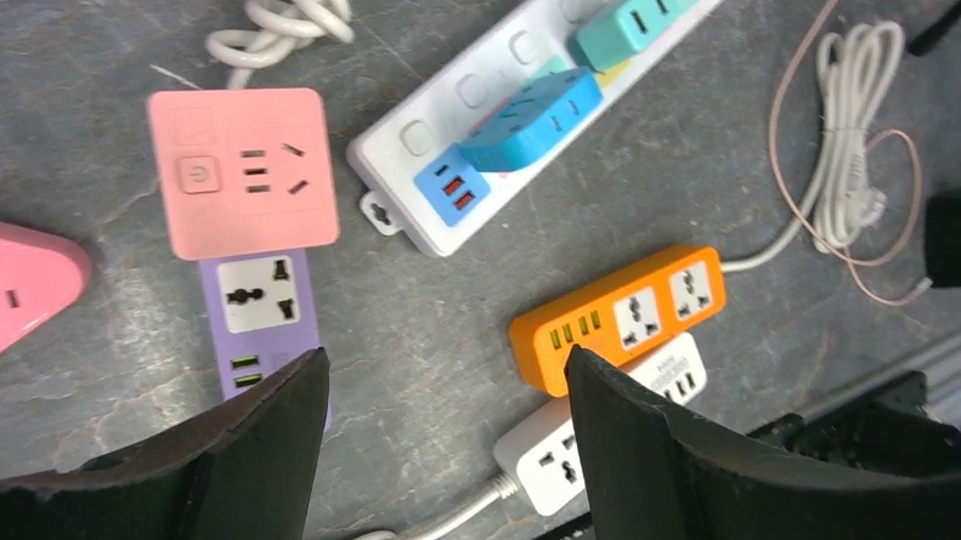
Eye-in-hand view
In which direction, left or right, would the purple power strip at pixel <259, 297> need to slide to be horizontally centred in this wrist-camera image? Right
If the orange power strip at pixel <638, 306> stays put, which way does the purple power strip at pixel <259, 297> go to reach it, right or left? Right
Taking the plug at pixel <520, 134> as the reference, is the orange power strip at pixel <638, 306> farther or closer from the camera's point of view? Farther
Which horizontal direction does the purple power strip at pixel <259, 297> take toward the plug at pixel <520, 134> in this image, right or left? Right
